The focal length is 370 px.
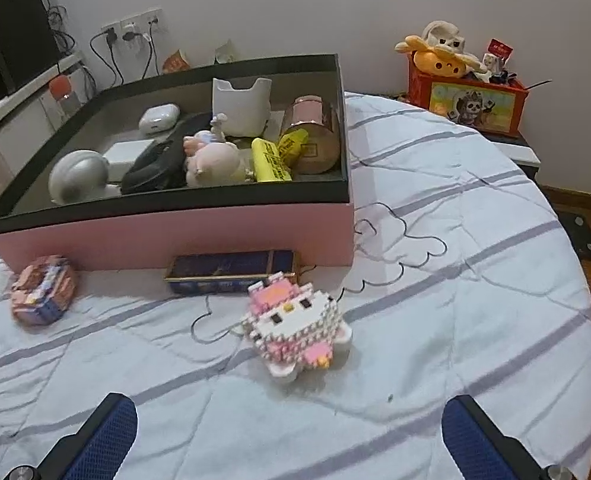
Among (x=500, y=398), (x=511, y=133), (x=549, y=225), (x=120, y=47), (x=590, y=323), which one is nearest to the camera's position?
(x=500, y=398)

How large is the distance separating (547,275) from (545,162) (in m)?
1.36

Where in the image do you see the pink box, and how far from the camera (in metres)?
(175, 235), 0.210 metres

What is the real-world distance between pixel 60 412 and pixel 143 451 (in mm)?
63

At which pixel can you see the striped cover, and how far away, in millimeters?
[353, 452], 137 millimeters

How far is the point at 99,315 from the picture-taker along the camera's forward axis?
0.684 feet

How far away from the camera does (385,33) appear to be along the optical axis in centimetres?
101.4

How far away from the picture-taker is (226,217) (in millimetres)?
199

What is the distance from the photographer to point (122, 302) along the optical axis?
0.703ft

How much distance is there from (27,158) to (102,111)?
797 millimetres

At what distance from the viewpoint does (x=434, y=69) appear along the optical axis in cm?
83.4

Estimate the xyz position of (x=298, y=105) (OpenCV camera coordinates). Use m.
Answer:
(0.002, -0.106, 0.276)

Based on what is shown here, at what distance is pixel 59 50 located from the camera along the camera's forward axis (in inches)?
40.65

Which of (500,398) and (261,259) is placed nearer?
(500,398)

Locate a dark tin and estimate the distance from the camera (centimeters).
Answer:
[232,268], 20.8 centimeters

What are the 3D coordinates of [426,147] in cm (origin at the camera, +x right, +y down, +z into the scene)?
(11.3, -8.3, 29.8)

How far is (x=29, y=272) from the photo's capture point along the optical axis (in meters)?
0.21

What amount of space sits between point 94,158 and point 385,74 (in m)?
1.10

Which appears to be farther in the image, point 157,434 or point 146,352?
point 146,352

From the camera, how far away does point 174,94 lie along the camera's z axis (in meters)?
0.38
